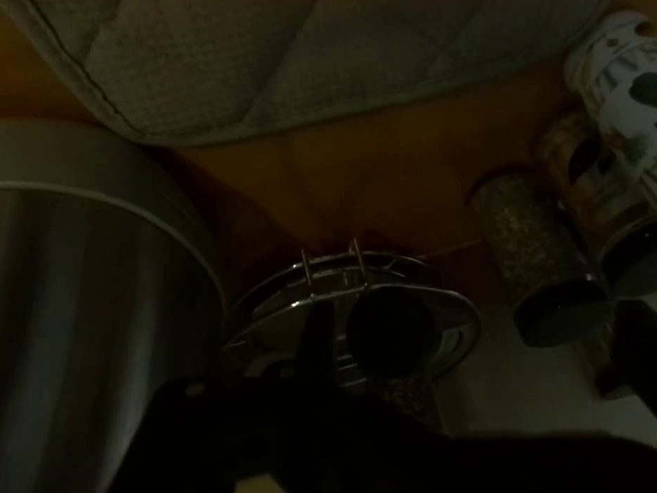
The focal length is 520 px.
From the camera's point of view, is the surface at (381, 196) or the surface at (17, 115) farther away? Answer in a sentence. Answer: Of the surface at (17, 115) and the surface at (381, 196), the one farther from the camera is the surface at (381, 196).
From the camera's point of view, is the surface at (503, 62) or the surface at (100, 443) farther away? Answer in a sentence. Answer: Of the surface at (100, 443) and the surface at (503, 62), the one farther from the camera is the surface at (503, 62).
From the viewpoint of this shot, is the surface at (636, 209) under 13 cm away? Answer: No.
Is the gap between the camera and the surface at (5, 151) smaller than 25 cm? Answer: Yes.
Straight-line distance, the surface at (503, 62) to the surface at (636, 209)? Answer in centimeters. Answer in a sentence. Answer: The vector from the surface at (503, 62) to the surface at (636, 209) has a length of 8.3 cm.
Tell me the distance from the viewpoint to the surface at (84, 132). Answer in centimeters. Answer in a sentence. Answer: The surface at (84, 132) lies at roughly 20.2 cm from the camera.
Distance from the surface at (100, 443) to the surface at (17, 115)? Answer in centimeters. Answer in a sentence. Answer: Between the surface at (17, 115) and the surface at (100, 443), the distance is 12.3 cm.
